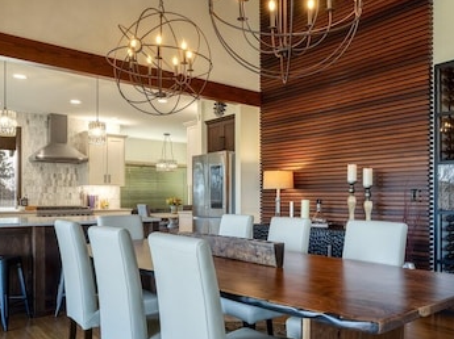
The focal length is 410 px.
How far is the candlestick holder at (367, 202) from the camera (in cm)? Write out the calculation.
Opposite edges: (368, 188), (368, 220)
Actual size ≈ 34.6 cm
Size in pixels = 220 - 188 = 32 px
Depth = focal length * actual size / size in pixels = 410 * 34.6 / 32 = 443.3 cm
